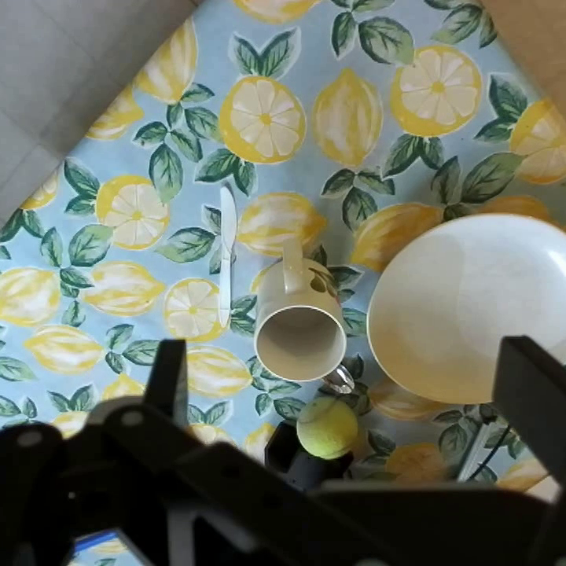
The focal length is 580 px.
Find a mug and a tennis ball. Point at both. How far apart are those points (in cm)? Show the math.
Mug: pixel (300, 336), depth ≈ 58.0 cm
Tennis ball: pixel (325, 423), depth ≈ 61.1 cm
Offset across the image ≈ 9.9 cm
Depth offset = 61.1 − 58.0 = 3.1 cm
Distance = √(offset across the image² + depth offset²) = √(9.9² + 3.1²) = 10.4 cm
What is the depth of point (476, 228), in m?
0.529
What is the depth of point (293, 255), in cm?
50.6
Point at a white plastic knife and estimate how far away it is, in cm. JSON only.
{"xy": [227, 205], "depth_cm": 55.5}
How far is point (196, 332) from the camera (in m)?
0.627
